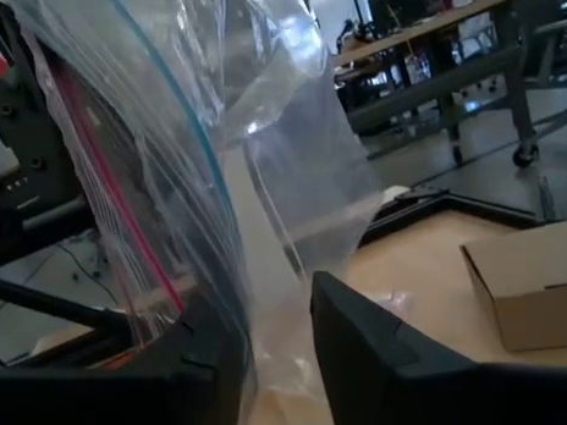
[request] For the cardboard box near (545, 270), what's the left/right correction for the gripper? Measure in cm. Tell me briefly.
[reply] Close to 23.2 centimetres to the right.
[request] Robot, how far forward along the approach axis is the cardboard box near (545, 270) from your fingertips? Measure in cm. Tell me briefly.
[reply] Estimated 17.8 centimetres.
